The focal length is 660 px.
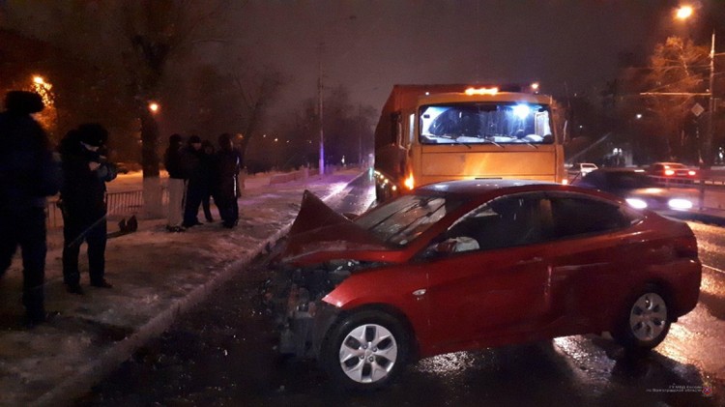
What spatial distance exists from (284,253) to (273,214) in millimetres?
12446

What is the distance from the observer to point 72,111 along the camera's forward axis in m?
18.2

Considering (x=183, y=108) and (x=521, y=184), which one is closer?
(x=521, y=184)

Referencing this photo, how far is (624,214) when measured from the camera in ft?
19.9

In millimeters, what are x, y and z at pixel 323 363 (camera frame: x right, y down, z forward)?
(-303, 1233, 5066)

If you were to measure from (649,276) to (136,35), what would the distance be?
13.0 meters

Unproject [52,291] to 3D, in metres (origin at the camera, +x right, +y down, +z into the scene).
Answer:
(-3.48, 0.99, 7.36)

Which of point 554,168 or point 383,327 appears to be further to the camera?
point 554,168

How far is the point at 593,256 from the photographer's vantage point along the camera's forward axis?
18.7 ft

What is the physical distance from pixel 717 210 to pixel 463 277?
17.8 metres

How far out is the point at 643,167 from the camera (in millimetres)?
64375

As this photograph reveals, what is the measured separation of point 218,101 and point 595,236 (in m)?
38.3

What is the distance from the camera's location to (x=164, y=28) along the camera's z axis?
15.1 metres

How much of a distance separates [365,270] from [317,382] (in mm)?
1001

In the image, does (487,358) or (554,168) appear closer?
(487,358)

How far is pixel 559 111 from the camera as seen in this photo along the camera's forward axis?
449 inches

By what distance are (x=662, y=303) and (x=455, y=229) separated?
2138 millimetres

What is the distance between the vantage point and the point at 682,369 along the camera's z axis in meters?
5.50

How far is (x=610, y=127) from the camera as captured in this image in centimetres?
7819

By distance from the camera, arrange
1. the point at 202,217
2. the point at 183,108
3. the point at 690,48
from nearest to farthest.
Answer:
the point at 202,217 → the point at 183,108 → the point at 690,48

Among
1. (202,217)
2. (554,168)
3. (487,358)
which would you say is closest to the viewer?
(487,358)

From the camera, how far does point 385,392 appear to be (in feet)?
16.6

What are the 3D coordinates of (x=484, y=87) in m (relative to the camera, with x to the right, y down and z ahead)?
(2.40, -2.28, 12.88)
